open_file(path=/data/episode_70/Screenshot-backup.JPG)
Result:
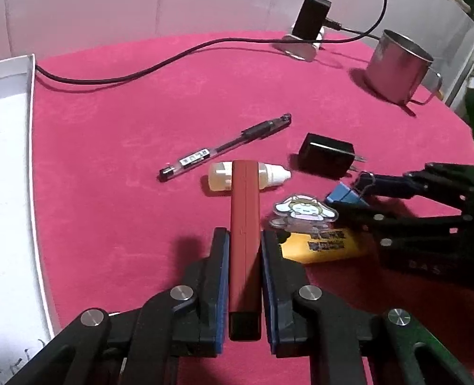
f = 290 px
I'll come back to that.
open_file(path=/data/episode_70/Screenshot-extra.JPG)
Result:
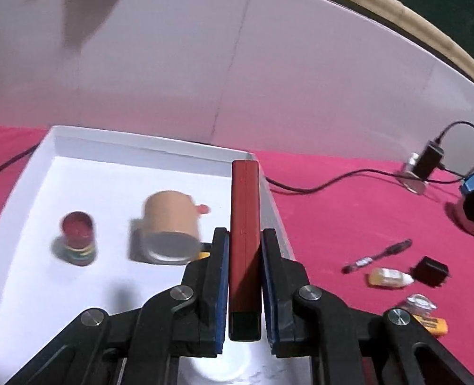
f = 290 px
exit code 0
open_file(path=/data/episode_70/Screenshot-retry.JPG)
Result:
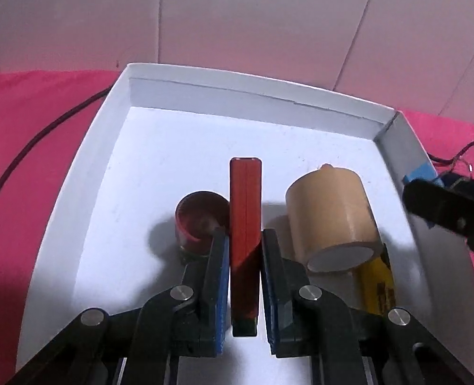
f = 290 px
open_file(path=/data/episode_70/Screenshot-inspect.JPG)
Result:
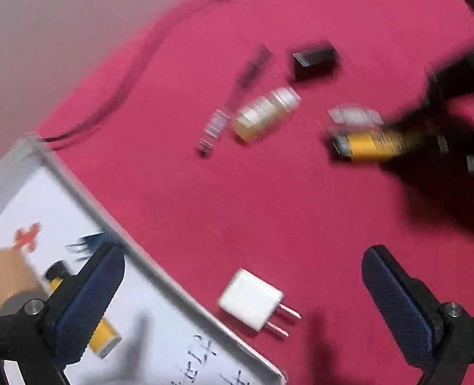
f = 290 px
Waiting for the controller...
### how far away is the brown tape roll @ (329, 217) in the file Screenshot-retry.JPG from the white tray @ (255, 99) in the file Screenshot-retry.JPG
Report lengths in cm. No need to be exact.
Just about 13 centimeters.

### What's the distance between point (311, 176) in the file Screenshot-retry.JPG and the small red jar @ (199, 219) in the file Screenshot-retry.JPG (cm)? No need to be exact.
It's about 7 centimeters.

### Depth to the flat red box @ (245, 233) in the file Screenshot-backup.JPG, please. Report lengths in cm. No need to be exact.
The flat red box @ (245, 233) in the file Screenshot-backup.JPG sits about 11 centimeters away.

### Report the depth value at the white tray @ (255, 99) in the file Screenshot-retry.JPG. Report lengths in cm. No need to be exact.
Approximately 23 centimeters.

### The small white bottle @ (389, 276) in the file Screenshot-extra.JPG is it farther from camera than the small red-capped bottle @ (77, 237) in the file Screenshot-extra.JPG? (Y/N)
Y

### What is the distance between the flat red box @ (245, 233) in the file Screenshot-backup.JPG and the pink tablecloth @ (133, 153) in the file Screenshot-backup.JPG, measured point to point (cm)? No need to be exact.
Approximately 14 centimeters.

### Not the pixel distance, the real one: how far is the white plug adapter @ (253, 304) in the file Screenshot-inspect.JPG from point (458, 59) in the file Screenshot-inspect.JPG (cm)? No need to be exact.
~24 centimeters

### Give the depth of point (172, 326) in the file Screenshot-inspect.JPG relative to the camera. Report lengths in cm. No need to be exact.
17 centimeters.

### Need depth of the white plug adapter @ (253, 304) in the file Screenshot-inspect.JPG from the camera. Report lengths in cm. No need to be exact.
Around 15 centimeters.

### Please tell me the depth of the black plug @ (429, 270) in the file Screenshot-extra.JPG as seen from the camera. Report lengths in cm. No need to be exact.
30 centimeters.

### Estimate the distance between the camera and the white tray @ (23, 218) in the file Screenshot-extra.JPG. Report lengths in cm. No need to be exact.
22 centimeters.

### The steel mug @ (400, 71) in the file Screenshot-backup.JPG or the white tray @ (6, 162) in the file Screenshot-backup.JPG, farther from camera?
The more distant is the steel mug.

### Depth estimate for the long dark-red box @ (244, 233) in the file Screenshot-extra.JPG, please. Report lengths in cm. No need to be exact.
Around 11 centimeters.

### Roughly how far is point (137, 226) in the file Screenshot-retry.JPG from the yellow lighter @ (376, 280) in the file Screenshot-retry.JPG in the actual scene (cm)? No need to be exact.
Roughly 15 centimeters.

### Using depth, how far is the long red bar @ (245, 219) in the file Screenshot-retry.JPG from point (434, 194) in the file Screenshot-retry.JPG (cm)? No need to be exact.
Best guess: 9 centimeters.

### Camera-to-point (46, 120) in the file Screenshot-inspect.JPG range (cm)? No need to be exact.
The camera is 30 centimeters from point (46, 120) in the file Screenshot-inspect.JPG.

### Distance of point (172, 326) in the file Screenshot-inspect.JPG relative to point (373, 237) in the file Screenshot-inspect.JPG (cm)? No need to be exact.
14 centimeters or so.

